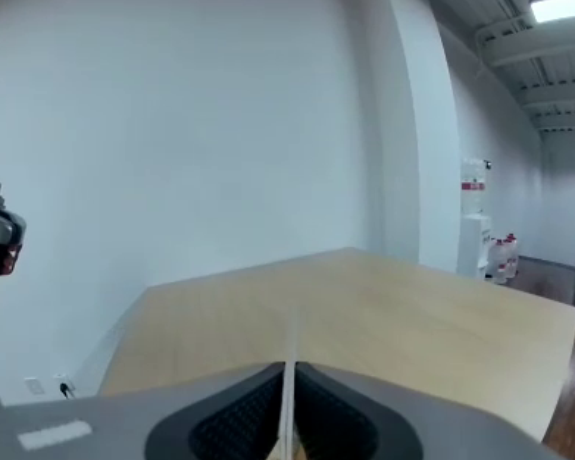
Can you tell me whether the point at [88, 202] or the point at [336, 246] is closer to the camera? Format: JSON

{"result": "point at [88, 202]"}

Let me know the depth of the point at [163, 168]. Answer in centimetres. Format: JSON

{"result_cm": 81}

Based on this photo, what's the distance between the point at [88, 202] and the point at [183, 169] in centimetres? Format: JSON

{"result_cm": 39}

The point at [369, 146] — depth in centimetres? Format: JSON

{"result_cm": 122}

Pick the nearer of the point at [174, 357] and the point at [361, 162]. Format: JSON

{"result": "point at [174, 357]"}

